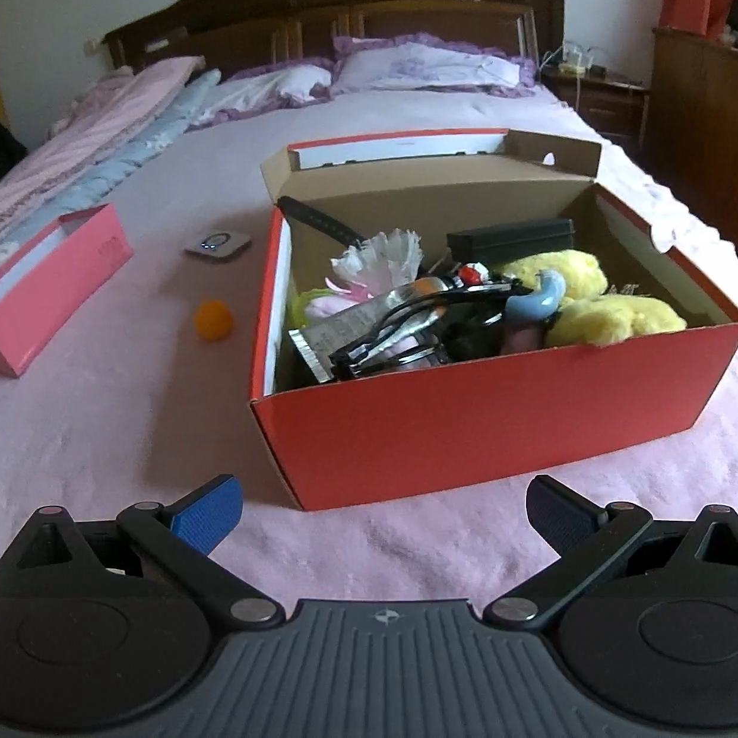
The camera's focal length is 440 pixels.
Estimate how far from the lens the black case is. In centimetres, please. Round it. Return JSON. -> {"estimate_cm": 32}
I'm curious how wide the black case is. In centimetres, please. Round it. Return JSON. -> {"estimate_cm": 3}
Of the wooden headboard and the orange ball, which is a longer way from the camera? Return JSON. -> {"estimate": "wooden headboard"}
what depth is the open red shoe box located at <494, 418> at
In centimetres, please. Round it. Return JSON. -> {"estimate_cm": 25}
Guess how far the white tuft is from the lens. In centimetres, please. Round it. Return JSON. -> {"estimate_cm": 31}
